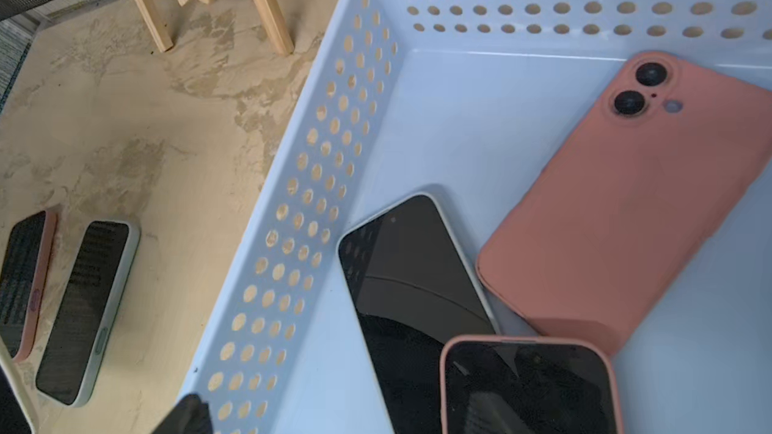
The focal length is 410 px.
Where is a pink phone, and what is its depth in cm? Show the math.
Pixel: (652, 170)
Edges: (532, 325), (725, 75)
Size in pixels = √((725 - 532)² + (325 - 75)²) = 316 px
True size ≈ 15.0 cm
Distance = focal length · true size / size in pixels = 410 · 15.0 / 316 = 19.5 cm
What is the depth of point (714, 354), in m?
0.181
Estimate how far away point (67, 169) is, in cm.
49.6
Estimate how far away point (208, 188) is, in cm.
37.2
